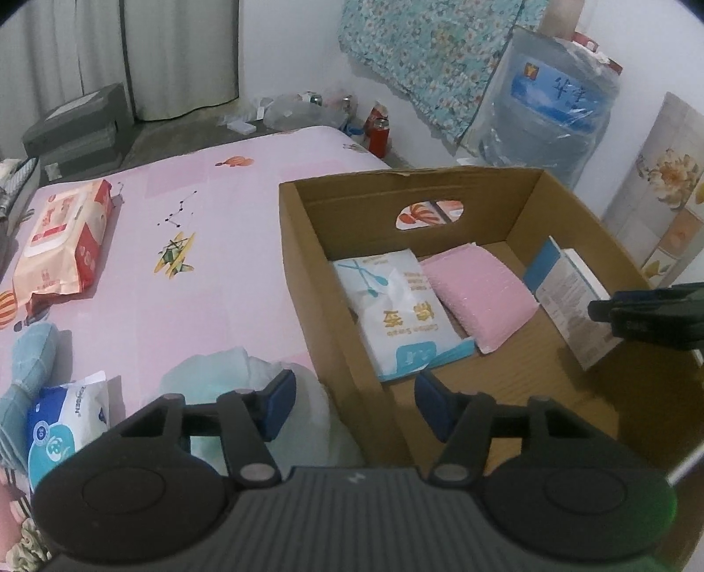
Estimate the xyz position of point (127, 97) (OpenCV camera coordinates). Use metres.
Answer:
(-1.505, -1.319, 1.447)

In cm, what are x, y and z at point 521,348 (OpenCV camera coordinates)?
(16.5, 5.1, 29.5)

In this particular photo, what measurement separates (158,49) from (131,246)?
6.602ft

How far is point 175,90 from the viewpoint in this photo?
1.574 m

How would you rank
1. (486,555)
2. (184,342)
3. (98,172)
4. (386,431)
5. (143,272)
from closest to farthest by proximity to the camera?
(486,555), (386,431), (184,342), (143,272), (98,172)

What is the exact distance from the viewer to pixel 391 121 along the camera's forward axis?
1.452 metres

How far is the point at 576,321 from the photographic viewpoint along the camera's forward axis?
29.0cm

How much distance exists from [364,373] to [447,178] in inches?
8.36

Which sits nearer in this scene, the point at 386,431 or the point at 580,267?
the point at 386,431

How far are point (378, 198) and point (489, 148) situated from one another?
55.8 centimetres

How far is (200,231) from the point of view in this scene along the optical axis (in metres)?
0.351

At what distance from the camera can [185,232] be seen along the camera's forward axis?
34.7 centimetres

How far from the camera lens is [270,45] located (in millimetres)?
1442

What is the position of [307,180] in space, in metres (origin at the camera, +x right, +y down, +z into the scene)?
(-0.037, -0.088, 0.232)

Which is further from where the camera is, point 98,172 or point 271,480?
point 98,172

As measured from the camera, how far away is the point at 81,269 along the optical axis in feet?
0.847

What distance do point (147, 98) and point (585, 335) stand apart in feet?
8.079

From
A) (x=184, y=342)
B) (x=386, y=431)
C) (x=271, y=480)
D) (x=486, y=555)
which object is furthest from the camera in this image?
(x=184, y=342)

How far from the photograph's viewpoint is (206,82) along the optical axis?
164.5 centimetres

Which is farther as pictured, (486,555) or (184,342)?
(184,342)

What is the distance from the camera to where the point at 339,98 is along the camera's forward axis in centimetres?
159.7

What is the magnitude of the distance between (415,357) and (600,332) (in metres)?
0.200

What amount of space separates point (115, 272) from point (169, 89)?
6.729 ft
